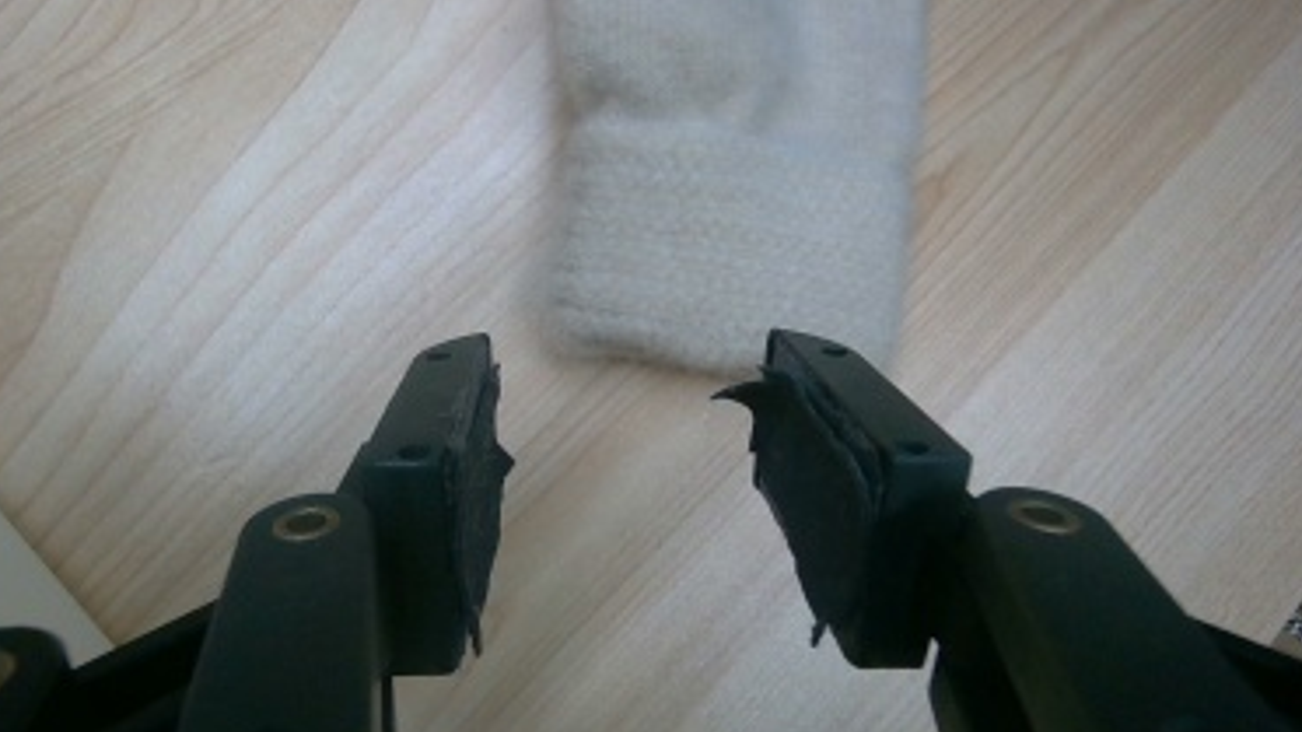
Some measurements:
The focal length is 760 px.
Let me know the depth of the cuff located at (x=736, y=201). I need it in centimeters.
17.6
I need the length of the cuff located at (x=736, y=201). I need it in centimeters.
7.9
